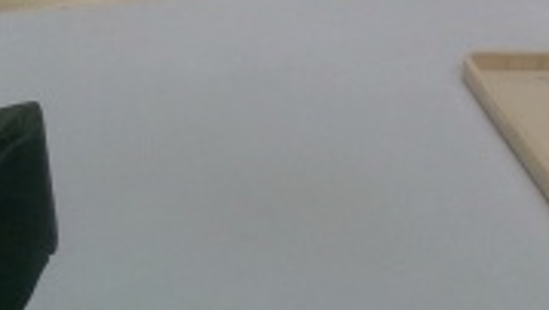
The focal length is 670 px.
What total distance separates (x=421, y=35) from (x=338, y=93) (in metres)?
0.100

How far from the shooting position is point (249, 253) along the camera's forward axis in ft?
0.771

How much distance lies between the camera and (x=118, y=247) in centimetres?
23.5

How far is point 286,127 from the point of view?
1.006 ft

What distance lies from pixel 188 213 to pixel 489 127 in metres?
0.152

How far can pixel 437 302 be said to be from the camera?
21.9 cm

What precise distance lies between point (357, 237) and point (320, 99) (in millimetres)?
104

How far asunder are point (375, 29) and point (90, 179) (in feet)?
0.704

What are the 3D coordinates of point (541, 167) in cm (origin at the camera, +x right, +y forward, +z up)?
(11.0, 27.3, -0.5)

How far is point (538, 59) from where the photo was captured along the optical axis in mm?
363

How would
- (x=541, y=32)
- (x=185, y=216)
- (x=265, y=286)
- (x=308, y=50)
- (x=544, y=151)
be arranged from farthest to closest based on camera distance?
(x=541, y=32) > (x=308, y=50) > (x=544, y=151) > (x=185, y=216) > (x=265, y=286)

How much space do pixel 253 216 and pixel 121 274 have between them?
0.053 meters

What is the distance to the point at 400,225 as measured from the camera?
0.251 metres

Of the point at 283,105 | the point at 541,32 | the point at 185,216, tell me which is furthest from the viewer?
the point at 541,32

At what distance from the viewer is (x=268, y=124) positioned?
30.9cm

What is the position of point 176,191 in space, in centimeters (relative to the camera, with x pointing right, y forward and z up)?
(-3.8, 26.3, -1.4)

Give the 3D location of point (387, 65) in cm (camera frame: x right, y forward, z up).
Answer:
(6.3, 36.5, 5.0)

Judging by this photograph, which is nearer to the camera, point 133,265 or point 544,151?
point 133,265

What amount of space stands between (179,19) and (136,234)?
0.196m

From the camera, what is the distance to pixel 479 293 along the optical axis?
0.223 meters

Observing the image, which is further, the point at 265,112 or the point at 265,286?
the point at 265,112

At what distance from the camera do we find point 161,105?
317mm
